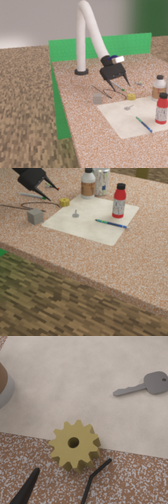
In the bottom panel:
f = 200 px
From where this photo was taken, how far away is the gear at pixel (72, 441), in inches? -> Approx. 6.8in
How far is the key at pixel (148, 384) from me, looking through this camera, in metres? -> Approx. 0.193m
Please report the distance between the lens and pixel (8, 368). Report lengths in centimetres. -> Approx. 23.9cm
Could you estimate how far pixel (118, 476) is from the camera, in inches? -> Approx. 6.5in
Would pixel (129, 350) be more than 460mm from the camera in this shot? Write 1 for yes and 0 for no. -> 0
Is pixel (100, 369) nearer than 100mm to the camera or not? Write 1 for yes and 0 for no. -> 0
